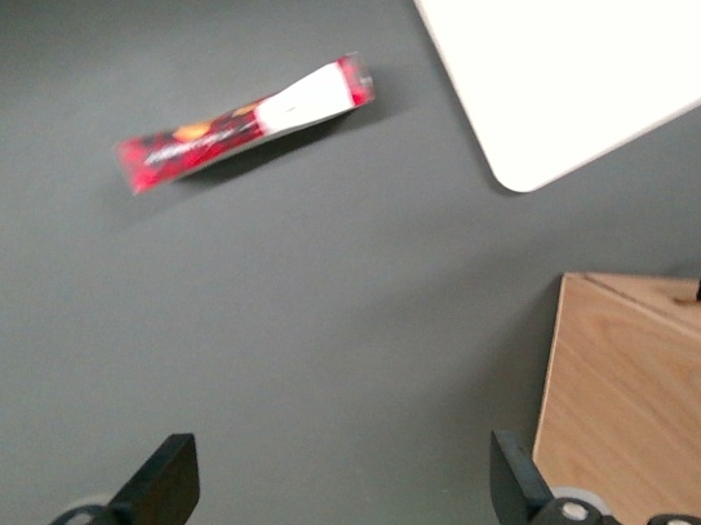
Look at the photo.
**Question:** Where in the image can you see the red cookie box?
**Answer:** (243,123)

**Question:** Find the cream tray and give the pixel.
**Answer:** (607,49)

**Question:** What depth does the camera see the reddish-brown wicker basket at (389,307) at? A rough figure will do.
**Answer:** I can't tell, because I don't see any reddish-brown wicker basket.

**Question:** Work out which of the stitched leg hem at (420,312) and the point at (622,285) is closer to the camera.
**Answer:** There isn't a stitched leg hem in this view.

